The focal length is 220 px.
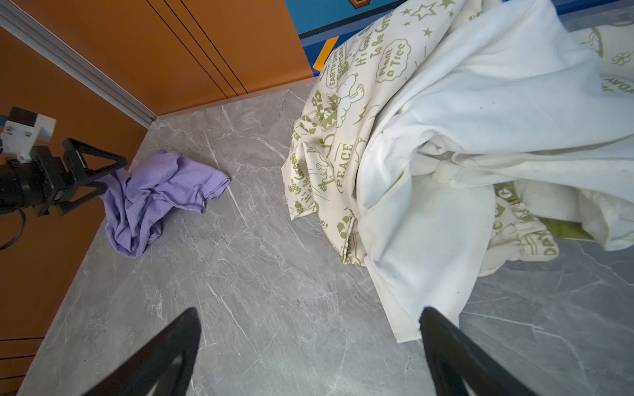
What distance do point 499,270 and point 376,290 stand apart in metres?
0.138

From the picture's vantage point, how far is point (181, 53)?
54.9 centimetres

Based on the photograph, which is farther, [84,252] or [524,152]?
[84,252]

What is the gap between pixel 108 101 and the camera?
683mm

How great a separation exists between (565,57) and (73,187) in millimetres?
605

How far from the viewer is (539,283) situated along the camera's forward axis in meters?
0.233

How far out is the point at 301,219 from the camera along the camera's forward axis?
37.2 cm

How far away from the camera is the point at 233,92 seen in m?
0.633

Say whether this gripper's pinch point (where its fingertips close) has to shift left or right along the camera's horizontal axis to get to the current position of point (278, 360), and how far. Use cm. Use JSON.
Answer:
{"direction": "left", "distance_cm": 4.0}

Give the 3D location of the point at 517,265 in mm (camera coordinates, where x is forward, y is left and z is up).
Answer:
(245, -230, -76)

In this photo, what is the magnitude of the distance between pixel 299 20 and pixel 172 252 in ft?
1.666

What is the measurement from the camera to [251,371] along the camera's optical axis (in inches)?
12.05

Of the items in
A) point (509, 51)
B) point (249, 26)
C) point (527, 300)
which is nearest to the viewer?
point (509, 51)

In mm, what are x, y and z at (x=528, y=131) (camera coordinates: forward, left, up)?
(172, -169, 44)

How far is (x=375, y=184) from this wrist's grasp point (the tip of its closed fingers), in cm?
14.1

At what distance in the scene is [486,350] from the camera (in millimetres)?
228

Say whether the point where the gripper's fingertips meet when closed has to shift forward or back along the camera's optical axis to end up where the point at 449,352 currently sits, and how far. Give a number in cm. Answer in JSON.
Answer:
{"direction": "back", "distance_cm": 1.9}

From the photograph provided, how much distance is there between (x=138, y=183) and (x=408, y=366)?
0.549m

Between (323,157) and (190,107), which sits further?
(190,107)

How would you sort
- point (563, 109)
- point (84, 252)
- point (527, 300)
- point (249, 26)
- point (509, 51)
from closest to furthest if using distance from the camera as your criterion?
point (563, 109) → point (509, 51) → point (527, 300) → point (249, 26) → point (84, 252)

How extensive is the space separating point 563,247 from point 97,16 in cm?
89.5

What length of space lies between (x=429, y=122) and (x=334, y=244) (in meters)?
0.178

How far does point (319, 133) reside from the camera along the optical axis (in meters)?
0.340

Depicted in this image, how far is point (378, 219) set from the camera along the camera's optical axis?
213 mm

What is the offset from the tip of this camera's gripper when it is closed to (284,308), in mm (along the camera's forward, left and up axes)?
(229, 36, -108)

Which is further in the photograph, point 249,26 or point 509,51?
point 249,26

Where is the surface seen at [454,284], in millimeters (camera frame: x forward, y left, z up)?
(224, -146, -88)
